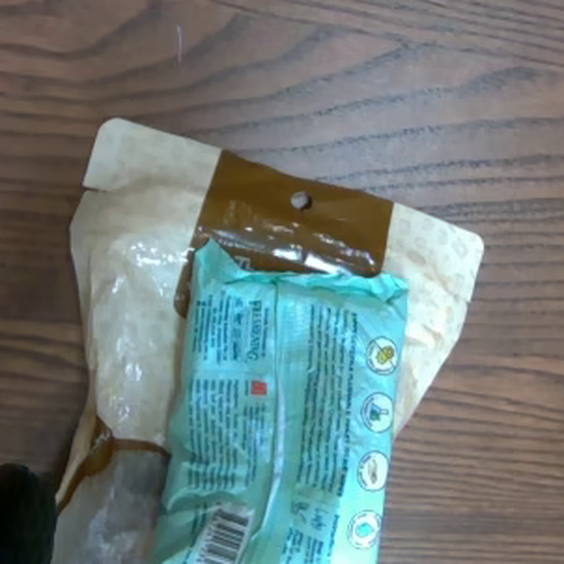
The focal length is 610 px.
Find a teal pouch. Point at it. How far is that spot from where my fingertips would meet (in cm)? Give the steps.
Where the fingertips would meet: at (329, 502), depth: about 9.5 cm
Teal pouch: at (269, 521), depth: about 19.9 cm
Forward = object depth - fingertip depth = 19.9 - 9.5 = 10.4 cm
Right of the fingertips: about -2.1 cm
Down from the fingertips: about 4.3 cm
Total distance = sqrt(forward^2 + right^2 + down^2) = sqrt(10.4^2 + (-2.1)^2 + 4.3^2) = 11.4 cm
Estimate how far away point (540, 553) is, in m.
0.278
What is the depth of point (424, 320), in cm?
24.3
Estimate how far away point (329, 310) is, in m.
0.205
